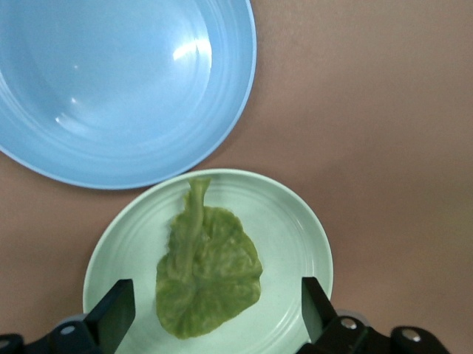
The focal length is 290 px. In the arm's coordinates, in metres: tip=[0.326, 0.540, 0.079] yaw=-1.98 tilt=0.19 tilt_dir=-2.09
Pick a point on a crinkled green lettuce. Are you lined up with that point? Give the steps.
Crinkled green lettuce: at (211, 269)
Where the gripper would land: (208, 242)
Error right in the image ≈ 0.002 m
Error up in the image ≈ -0.022 m
Image right, in the arm's axes = (cos(yaw), sin(yaw)) = (cos(-1.98), sin(-1.98)) = (-0.398, -0.917)
Image up, in the arm's axes = (-sin(yaw), cos(yaw)) = (0.917, -0.398)
Move = error right × image right + error up × image up = 0.002 × (-0.398, -0.917) + (-0.022) × (0.917, -0.398) = (-0.021, 0.007) m
Goal = tip + move = (0.326, 0.540) + (-0.021, 0.007) = (0.305, 0.547) m
Length of the move = √((-0.021)² + 0.007²) = 0.022 m
Lined up (within 0.02 m)? 0.022 ≥ 0.02, so no
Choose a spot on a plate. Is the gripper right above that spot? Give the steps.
Plate: at (286, 232)
Where the gripper would land: (208, 242)
Error right in the image ≈ 0.066 m
Error up in the image ≈ 0.003 m
Image right, in the arm's axes = (cos(yaw), sin(yaw)) = (cos(-1.98), sin(-1.98)) = (-0.398, -0.917)
Image up, in the arm's axes = (-sin(yaw), cos(yaw)) = (0.917, -0.398)
Move = error right × image right + error up × image up = 0.066 × (-0.398, -0.917) + 0.003 × (0.917, -0.398) = (-0.024, -0.062) m
Goal = tip + move = (0.326, 0.540) + (-0.024, -0.062) = (0.302, 0.478) m
Length of the move = √((-0.024)² + (-0.062)²) = 0.066 m
Lined up (within 0.02 m)? 0.066 ≥ 0.02, so no
